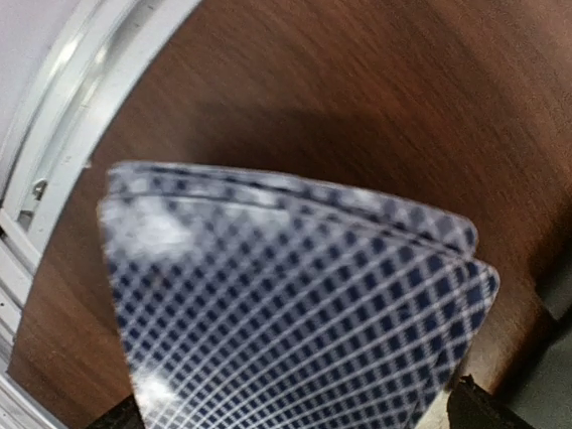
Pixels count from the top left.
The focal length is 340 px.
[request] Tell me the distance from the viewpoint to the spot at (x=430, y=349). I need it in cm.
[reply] about 5.9 cm
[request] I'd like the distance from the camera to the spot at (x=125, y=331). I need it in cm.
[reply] about 6.4 cm
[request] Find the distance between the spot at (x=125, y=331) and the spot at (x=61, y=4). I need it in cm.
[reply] about 9.5 cm
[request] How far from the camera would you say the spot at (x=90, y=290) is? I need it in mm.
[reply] about 95 mm
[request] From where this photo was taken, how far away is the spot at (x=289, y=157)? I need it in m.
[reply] about 0.074 m
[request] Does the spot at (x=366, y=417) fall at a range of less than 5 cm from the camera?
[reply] no
